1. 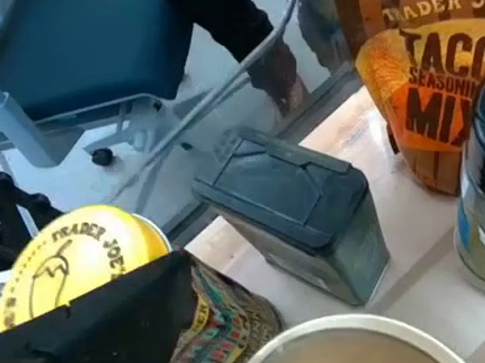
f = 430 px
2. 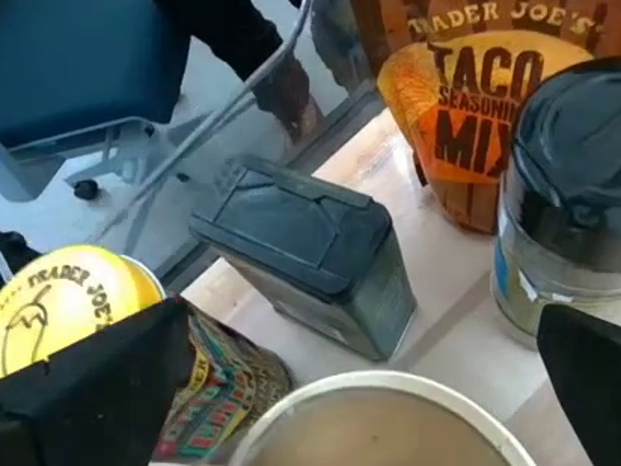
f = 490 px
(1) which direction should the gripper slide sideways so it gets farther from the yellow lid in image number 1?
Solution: right
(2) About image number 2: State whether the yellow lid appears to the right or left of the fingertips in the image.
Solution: left
